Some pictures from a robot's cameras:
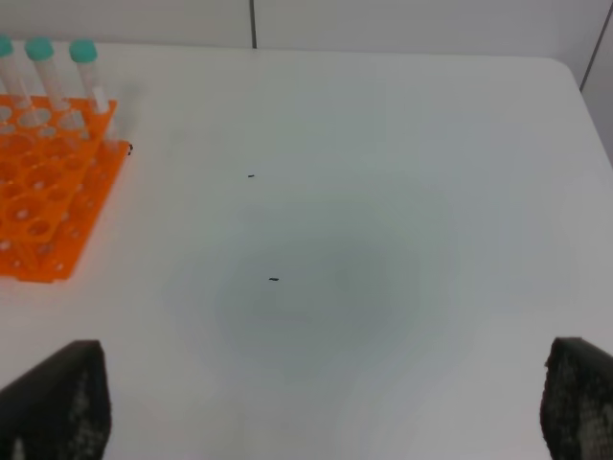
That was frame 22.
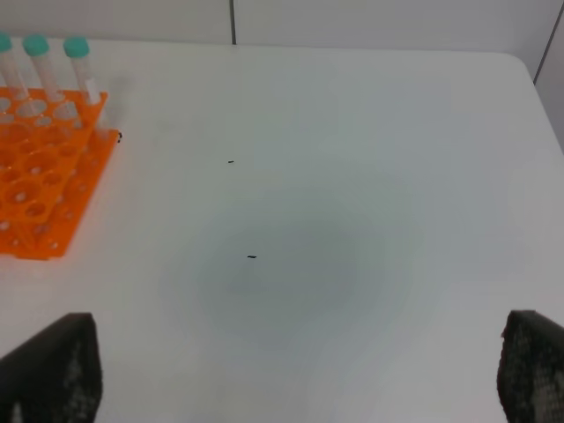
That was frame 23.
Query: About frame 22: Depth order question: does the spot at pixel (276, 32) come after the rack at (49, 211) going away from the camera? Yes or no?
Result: yes
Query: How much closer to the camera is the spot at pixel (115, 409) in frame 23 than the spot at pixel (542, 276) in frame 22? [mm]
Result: 98 mm
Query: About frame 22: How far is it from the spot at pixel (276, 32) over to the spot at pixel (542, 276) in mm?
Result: 400 mm
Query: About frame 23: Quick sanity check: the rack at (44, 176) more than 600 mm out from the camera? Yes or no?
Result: no
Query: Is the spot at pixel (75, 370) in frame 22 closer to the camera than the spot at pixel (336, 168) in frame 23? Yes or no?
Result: yes
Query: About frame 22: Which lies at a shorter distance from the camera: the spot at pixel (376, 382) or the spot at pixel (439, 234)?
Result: the spot at pixel (376, 382)
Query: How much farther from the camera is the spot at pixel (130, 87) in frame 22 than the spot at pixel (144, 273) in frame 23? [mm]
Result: 174 mm
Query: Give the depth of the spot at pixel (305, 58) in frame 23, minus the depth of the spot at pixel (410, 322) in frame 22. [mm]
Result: 225 mm
